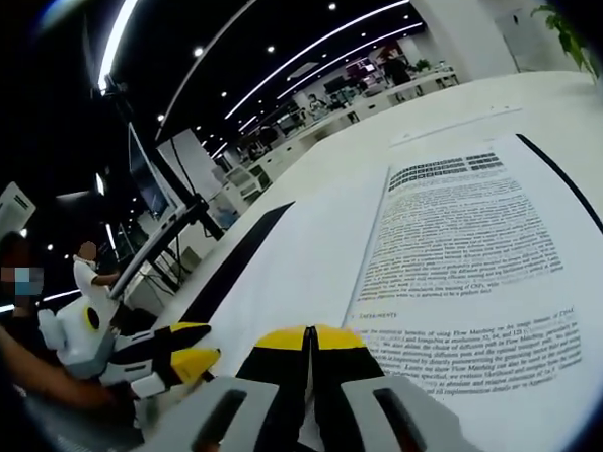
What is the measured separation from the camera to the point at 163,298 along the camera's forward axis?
139.5 cm

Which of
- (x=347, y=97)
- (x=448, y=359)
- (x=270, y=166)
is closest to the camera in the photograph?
(x=448, y=359)

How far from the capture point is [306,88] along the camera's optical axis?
532.6 cm

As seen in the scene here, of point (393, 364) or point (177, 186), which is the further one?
point (177, 186)

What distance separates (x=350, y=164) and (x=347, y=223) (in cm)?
22.9

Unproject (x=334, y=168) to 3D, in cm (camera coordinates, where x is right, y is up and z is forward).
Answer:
(7.0, 12.2, 43.9)

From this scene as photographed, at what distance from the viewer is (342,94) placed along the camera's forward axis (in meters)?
4.635

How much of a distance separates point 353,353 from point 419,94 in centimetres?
479.2

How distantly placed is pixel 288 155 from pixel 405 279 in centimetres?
260.4

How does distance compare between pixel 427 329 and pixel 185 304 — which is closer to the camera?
pixel 427 329

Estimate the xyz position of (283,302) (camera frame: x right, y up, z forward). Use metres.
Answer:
(-0.015, -0.064, 0.171)

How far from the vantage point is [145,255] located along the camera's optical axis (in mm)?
355

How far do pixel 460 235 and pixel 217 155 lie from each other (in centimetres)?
594.6

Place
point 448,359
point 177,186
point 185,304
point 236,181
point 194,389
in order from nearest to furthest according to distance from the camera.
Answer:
1. point 448,359
2. point 194,389
3. point 185,304
4. point 177,186
5. point 236,181

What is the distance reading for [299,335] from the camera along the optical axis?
9.2 cm

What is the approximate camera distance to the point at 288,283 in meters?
0.191

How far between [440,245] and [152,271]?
1.829 m

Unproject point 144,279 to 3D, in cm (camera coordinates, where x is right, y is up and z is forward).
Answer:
(-124.4, -40.3, 132.0)

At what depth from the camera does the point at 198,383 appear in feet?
0.473

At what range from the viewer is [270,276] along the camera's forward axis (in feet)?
0.738

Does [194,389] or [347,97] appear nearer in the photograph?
[194,389]

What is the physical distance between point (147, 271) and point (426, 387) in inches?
72.07

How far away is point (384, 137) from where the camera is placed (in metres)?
0.427
